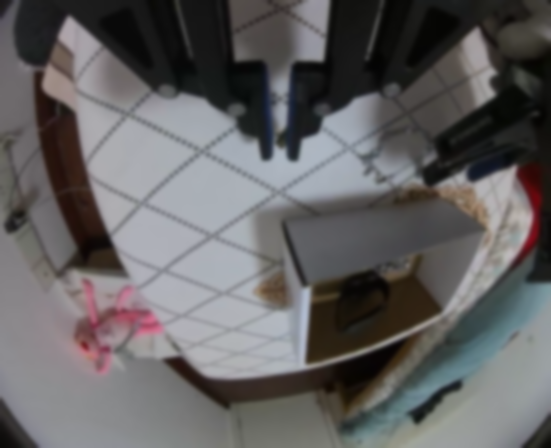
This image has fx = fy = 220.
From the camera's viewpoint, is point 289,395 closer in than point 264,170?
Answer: nope
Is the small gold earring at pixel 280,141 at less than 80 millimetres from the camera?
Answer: nope
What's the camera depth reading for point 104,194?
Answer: That's 140 millimetres.
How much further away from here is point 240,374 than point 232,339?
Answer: Just about 67 millimetres.
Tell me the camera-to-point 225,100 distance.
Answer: 65 millimetres, roughly.
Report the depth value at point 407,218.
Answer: I'd estimate 164 millimetres.
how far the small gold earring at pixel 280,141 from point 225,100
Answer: Close to 83 millimetres.
